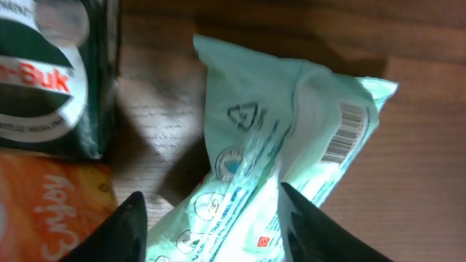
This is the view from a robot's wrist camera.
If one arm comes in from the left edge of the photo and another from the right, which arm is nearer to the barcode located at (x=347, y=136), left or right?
right

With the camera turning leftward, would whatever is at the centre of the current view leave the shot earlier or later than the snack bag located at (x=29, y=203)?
earlier

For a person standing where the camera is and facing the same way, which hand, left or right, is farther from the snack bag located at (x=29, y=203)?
right

